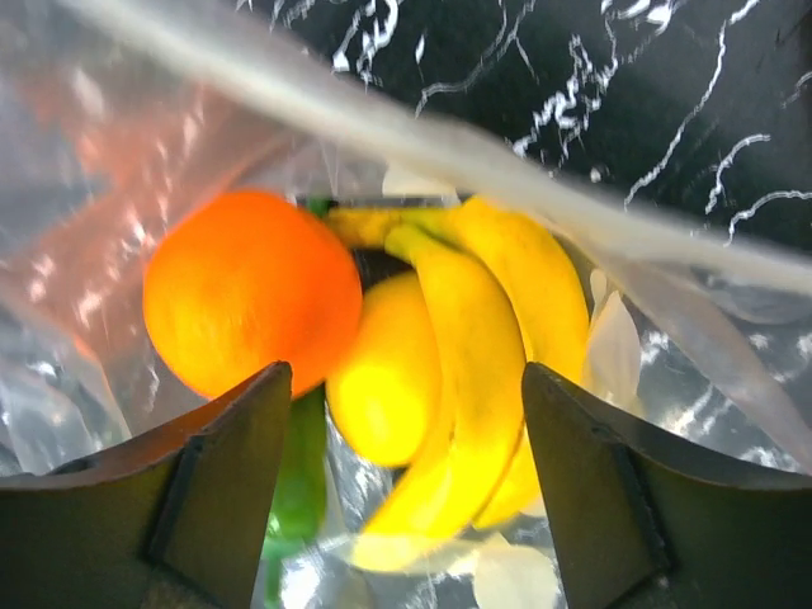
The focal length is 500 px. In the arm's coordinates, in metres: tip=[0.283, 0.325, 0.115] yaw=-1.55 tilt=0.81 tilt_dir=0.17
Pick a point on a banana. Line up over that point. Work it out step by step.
Banana: pixel (458, 468)
Going straight down, the gripper lands at: (420, 356)
Error right in the image ≈ 0.015 m
Error up in the image ≈ -0.037 m
Image right, in the arm's axes = (cos(yaw), sin(yaw)) = (cos(-1.55), sin(-1.55)) = (0.021, -1.000)
Image up, in the arm's axes = (-sin(yaw), cos(yaw)) = (1.000, 0.021)
Move = error right · image right + error up · image up = 0.015 · (0.021, -1.000) + (-0.037) · (1.000, 0.021) = (-0.037, -0.016) m
New position = tip + move = (0.283, 0.325) + (-0.037, -0.016) = (0.246, 0.309) m
Distance to move = √((-0.037)² + (-0.016)²) = 0.040 m
Lined up before moving (within 0.02 m)? 0.040 ≥ 0.02, so no
